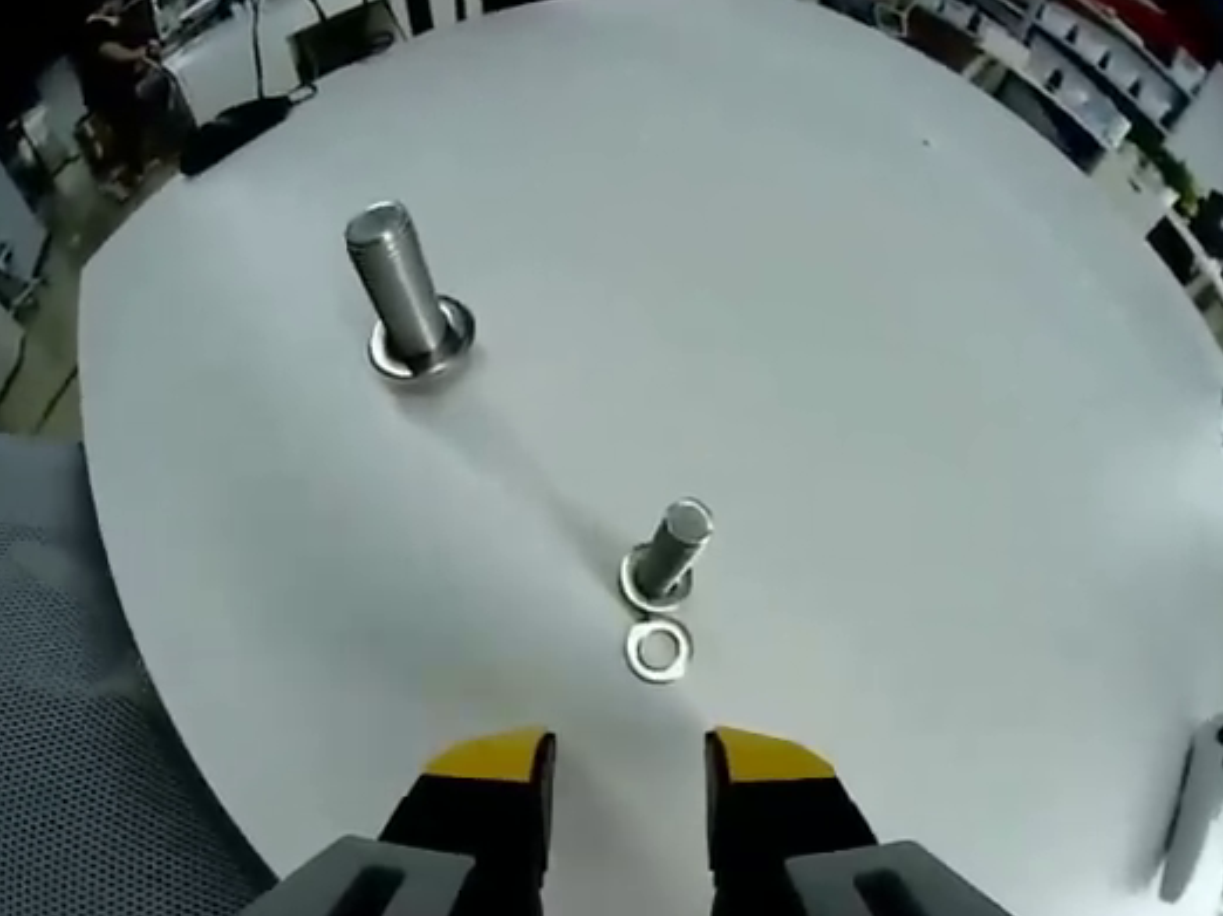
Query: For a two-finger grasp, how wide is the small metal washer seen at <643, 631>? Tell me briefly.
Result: About 18 mm.
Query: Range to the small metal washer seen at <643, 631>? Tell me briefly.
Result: 139 mm or so.
